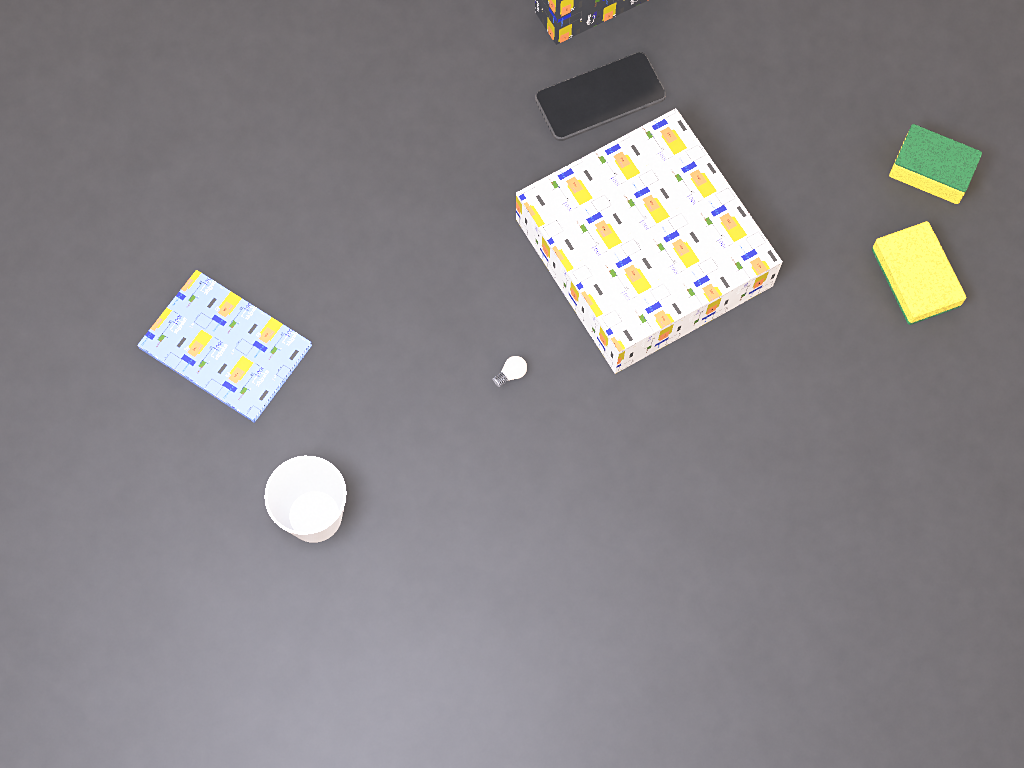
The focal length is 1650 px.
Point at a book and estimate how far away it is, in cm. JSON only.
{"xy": [225, 345], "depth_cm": 198.4}
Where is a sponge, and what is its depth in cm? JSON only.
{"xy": [918, 273], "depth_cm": 199.8}
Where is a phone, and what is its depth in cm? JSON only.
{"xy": [600, 96], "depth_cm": 210.0}
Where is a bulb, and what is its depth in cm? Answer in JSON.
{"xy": [511, 370], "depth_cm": 196.1}
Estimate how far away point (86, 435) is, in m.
1.958
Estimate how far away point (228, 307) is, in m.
2.001
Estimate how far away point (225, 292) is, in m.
2.007
